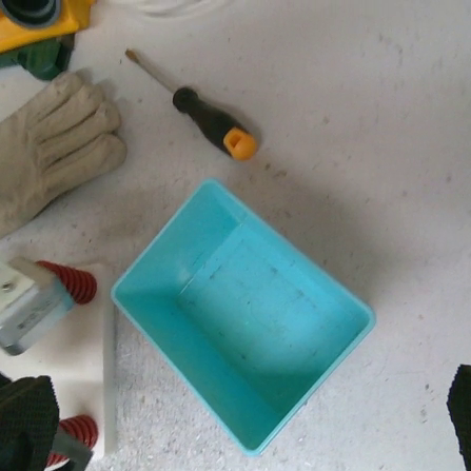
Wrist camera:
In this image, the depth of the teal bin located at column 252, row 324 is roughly 12.4 in.
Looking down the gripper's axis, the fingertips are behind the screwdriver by 10.8 in.
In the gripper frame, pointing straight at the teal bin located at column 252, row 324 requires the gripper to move down.
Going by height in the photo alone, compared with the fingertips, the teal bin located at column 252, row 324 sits higher.
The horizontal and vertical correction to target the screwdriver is 0.9 in to the left and 0.5 in up.
